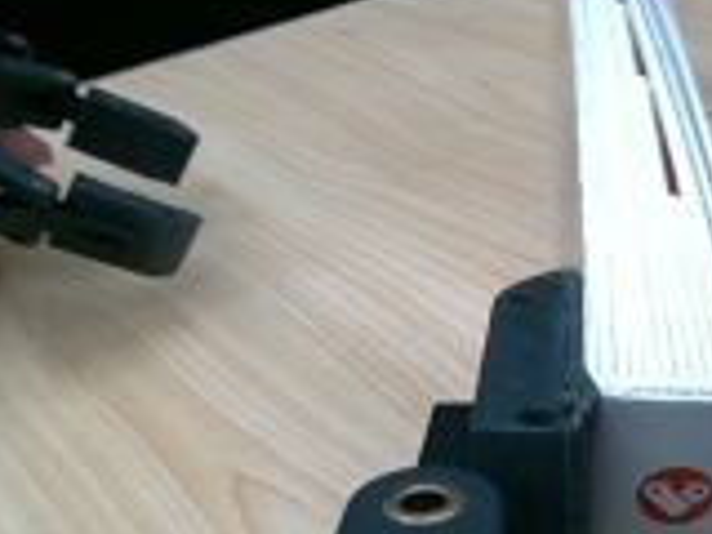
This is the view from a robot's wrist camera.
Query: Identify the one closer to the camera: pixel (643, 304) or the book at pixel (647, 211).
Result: pixel (643, 304)
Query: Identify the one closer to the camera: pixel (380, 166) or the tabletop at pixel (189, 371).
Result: tabletop at pixel (189, 371)
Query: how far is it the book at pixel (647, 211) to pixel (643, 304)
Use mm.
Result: 24
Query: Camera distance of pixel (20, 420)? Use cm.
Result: 30.4
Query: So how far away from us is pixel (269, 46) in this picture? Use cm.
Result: 56.3
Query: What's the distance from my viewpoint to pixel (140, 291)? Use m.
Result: 0.357
